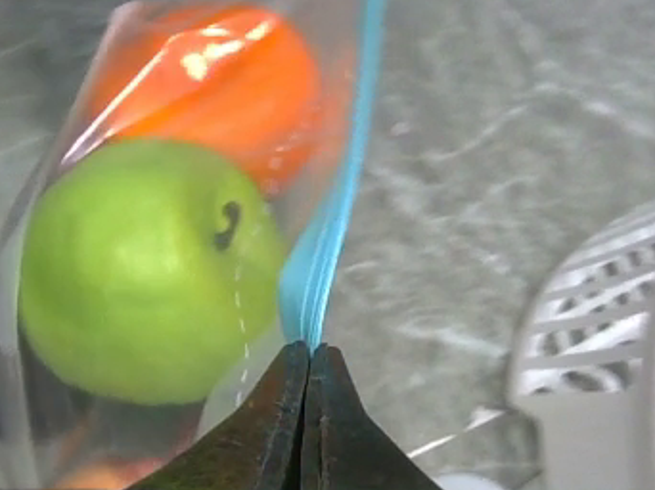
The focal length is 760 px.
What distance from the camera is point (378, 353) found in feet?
1.378

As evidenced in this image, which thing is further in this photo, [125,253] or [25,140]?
[25,140]

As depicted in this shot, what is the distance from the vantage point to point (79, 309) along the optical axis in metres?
0.192

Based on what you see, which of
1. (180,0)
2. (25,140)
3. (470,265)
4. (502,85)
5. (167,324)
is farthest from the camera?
(502,85)

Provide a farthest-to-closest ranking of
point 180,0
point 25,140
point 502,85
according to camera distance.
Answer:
point 502,85 > point 180,0 > point 25,140

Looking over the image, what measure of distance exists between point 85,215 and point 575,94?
0.399 m

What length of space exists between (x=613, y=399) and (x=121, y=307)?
23.5 cm

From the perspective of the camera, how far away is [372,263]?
1.409 ft

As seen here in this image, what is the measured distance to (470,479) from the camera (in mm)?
424

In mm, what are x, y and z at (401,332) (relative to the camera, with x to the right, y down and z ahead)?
(42, 50, 428)

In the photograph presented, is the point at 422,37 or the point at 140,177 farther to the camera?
the point at 422,37

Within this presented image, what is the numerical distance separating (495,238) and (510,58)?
0.404 feet

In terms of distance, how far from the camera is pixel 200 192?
0.210 meters

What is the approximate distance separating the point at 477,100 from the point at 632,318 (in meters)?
0.183

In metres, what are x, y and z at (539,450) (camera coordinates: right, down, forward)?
(0.127, 0.123, 0.444)

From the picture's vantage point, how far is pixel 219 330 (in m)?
0.195

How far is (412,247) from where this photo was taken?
1.446ft

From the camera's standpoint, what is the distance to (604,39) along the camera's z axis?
52.8 cm

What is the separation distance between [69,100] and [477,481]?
304 millimetres

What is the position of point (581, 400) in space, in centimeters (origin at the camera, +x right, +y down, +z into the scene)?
(12.2, 7.5, 35.9)

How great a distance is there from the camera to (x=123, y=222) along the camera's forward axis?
0.195 metres

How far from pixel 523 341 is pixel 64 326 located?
30.1 cm
